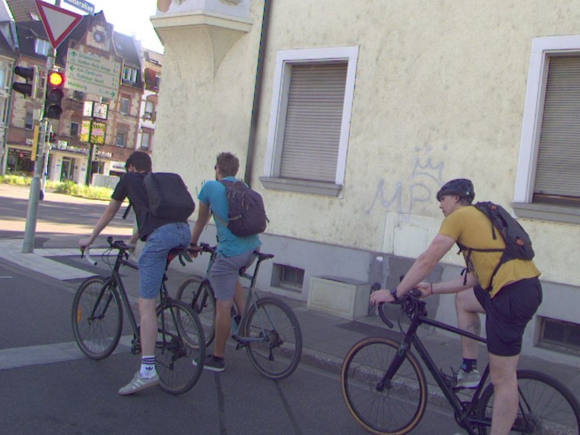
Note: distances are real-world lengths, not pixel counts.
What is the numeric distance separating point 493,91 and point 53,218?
16.1 m

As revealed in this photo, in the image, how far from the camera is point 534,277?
336 cm

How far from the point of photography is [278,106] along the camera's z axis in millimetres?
8976

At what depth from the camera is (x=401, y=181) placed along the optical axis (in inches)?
296

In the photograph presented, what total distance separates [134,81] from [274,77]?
6371 cm

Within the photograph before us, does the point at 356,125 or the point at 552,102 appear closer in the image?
the point at 552,102

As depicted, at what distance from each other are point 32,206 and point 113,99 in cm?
1382

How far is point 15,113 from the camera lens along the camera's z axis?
5956 cm

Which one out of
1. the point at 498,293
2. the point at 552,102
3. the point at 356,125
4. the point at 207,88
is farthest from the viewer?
the point at 207,88

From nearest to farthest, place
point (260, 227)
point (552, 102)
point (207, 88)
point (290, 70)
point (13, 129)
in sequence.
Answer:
1. point (260, 227)
2. point (552, 102)
3. point (290, 70)
4. point (207, 88)
5. point (13, 129)

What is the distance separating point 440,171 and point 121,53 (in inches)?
2682

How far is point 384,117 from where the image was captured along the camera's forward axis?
7.75 metres

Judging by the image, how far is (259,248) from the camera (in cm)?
526

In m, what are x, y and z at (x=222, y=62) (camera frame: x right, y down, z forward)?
(-1.08, -2.47, 9.78)

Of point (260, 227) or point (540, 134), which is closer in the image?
point (260, 227)

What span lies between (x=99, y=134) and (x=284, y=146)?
28896 millimetres

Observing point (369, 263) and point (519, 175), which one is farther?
point (369, 263)

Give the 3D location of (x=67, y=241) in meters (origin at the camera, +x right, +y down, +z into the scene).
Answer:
(-4.73, 0.49, 13.34)

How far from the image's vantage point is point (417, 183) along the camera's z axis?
7.38 meters

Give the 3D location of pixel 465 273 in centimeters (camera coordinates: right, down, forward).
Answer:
(121, 37, 381)

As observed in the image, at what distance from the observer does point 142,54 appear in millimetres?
70967

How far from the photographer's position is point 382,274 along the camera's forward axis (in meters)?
7.55

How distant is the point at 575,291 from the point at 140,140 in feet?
223
